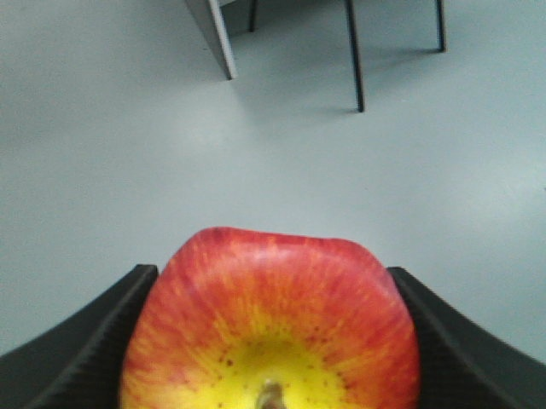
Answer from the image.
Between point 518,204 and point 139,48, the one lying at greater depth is point 139,48.
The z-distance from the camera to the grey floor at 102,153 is 132 cm.
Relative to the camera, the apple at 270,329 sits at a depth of 10 cm.
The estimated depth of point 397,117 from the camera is 129 cm.
